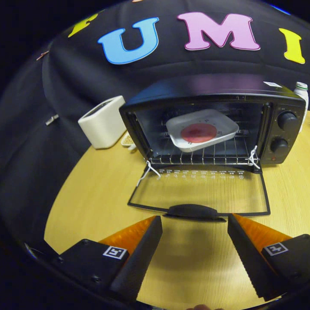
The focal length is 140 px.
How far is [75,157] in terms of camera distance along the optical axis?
0.81m

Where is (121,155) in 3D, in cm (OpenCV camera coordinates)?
(-11.3, 0.0, 46.7)

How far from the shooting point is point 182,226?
224 mm

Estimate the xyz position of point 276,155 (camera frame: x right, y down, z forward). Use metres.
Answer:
(0.234, -0.002, 0.200)

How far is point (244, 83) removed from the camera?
0.635ft

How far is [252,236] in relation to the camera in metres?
0.07

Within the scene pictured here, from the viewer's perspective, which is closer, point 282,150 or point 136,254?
point 136,254

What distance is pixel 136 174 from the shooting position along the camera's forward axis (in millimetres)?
372

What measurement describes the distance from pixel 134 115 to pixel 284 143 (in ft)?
0.96

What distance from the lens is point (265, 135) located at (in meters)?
0.19

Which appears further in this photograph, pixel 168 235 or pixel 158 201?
pixel 158 201

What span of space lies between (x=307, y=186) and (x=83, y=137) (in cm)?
100.3

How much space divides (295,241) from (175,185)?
0.27 meters

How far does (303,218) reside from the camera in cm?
12.1

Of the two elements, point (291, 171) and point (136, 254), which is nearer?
point (136, 254)

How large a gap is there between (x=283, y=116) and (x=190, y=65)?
0.54 m

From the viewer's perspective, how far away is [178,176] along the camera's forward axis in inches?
12.55

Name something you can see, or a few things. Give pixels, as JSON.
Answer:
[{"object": "wire rack", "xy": [202, 155]}]
